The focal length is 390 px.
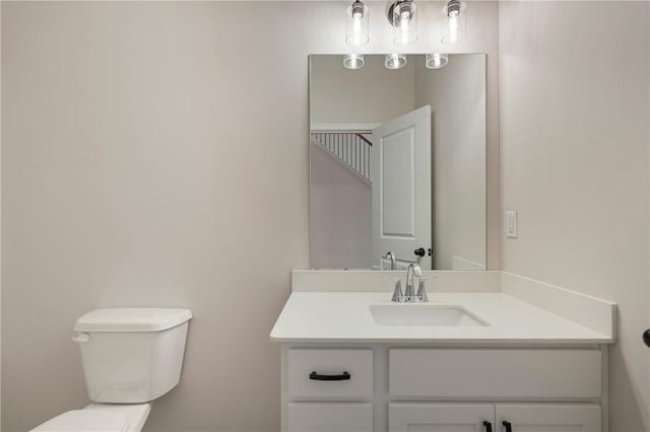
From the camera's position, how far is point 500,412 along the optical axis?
106cm

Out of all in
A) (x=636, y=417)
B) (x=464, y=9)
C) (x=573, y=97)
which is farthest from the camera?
(x=464, y=9)

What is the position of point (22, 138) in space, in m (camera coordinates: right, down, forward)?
(-1.35, -0.35, 1.75)

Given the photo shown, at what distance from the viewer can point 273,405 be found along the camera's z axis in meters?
1.74

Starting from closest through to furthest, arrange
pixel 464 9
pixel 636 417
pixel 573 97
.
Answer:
pixel 636 417, pixel 573 97, pixel 464 9

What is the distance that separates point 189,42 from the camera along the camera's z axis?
1.75 meters

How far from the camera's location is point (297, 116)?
1.75 m

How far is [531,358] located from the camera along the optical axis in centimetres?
106

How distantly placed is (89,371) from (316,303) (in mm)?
951

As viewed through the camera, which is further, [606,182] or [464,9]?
[464,9]

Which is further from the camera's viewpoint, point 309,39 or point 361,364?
point 309,39

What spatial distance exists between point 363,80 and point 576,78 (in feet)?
2.73

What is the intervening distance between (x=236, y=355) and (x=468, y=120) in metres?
1.48

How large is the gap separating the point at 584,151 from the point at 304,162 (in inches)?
41.3

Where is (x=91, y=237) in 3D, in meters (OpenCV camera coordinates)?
(-1.04, 0.10, 1.75)

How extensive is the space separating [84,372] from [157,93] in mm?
1212

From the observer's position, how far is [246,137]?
175cm

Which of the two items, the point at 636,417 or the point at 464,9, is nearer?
the point at 636,417

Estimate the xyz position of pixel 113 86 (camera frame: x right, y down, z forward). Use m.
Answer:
(-0.95, -0.58, 1.75)

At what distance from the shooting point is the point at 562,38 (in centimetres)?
126

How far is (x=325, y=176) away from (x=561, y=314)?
3.37 ft

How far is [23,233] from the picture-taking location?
175 cm

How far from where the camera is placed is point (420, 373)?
107 centimetres
